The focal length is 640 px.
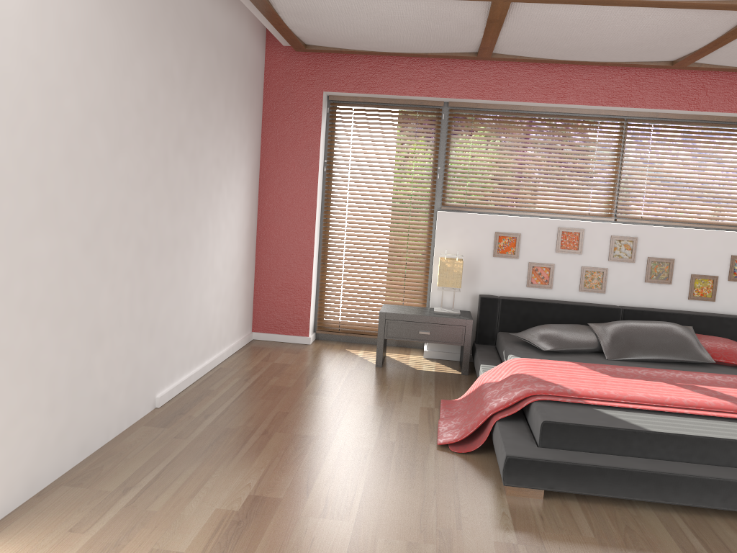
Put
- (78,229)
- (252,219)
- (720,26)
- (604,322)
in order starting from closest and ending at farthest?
(78,229)
(720,26)
(604,322)
(252,219)

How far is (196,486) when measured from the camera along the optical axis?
2691mm

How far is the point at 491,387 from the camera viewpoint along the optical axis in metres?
3.59

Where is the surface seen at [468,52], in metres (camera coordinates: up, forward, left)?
(1.67, 4.76, -0.74)

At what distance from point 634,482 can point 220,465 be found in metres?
1.82

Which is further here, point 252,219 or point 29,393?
point 252,219

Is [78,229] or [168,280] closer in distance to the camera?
[78,229]

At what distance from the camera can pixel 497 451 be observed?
9.80ft

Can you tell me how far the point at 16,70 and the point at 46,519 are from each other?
1.61 meters

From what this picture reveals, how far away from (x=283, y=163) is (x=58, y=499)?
337cm

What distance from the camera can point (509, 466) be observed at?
276 cm

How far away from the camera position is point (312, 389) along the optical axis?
415 centimetres

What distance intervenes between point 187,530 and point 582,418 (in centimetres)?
179

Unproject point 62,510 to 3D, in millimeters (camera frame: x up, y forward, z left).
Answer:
(-887, 2415, 1159)

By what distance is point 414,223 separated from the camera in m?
5.41

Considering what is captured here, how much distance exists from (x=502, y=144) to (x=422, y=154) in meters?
0.66

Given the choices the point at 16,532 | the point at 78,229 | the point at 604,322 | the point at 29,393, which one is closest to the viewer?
the point at 16,532

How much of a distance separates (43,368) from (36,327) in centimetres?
18

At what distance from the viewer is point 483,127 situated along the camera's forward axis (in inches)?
210

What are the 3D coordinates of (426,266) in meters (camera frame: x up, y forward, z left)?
(0.08, 5.43, -0.49)

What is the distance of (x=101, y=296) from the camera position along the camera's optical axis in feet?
9.57

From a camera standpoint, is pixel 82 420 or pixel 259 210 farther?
pixel 259 210

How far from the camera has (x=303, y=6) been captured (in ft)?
12.4
